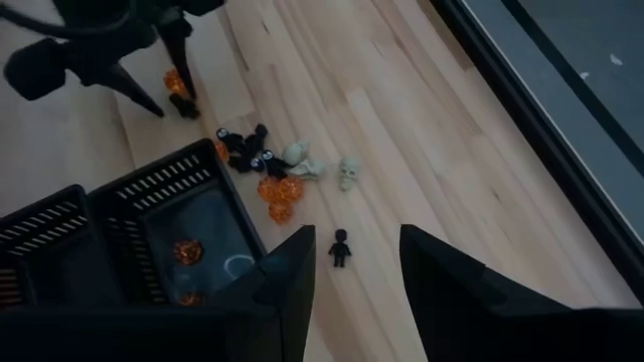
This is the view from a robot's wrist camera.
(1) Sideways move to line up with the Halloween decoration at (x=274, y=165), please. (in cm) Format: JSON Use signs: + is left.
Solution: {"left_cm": 6.1}
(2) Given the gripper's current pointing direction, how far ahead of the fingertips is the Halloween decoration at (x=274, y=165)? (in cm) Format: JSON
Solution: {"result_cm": 21.5}
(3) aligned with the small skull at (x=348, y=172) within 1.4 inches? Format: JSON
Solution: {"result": false}
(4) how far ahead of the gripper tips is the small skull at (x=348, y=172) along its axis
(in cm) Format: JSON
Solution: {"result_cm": 20.9}
